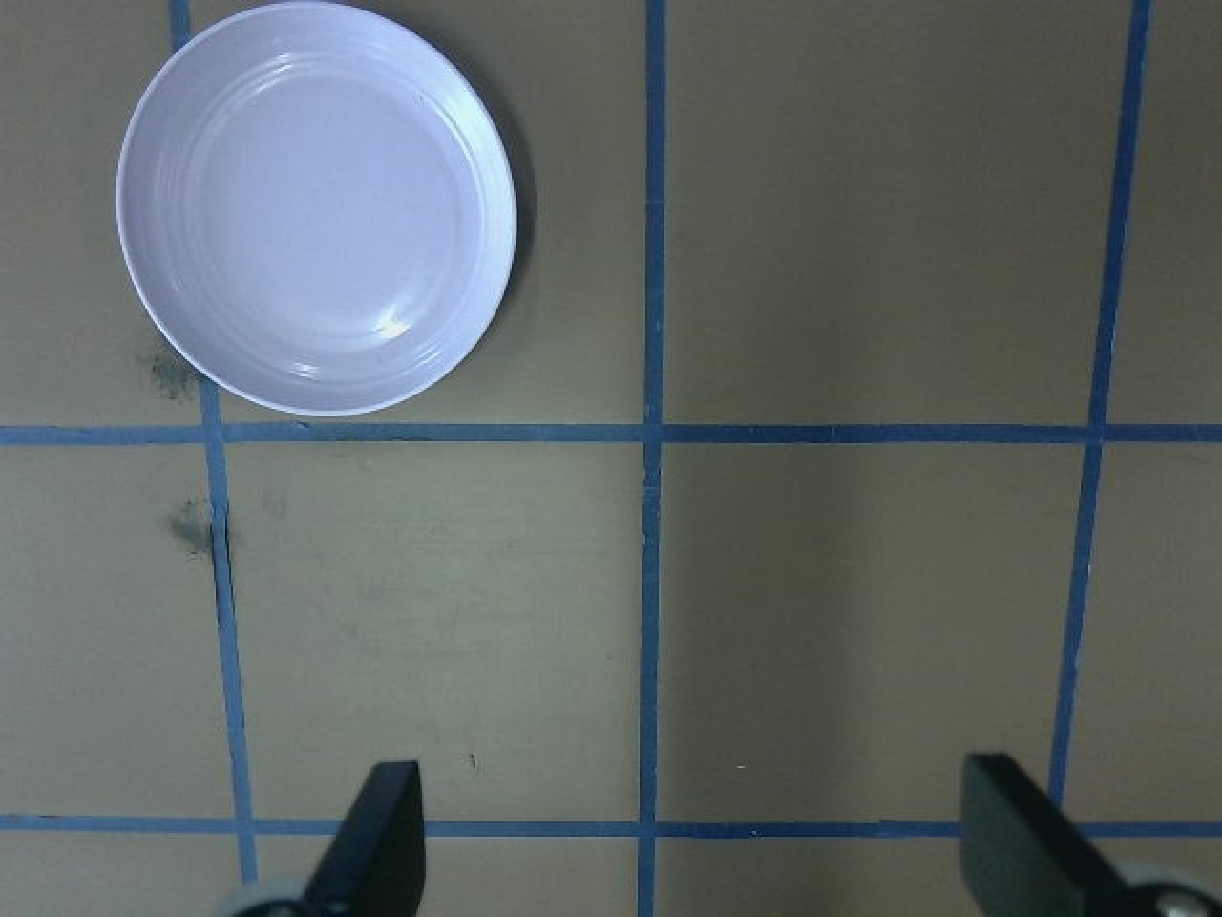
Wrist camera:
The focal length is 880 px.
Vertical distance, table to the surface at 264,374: 1.5 cm
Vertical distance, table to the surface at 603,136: 0.0 cm
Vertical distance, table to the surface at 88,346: 0.0 cm
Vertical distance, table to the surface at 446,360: 2.2 cm
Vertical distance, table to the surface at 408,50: 1.8 cm
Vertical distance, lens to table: 47.2 cm
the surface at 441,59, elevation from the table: 2.2 cm
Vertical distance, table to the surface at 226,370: 2.1 cm
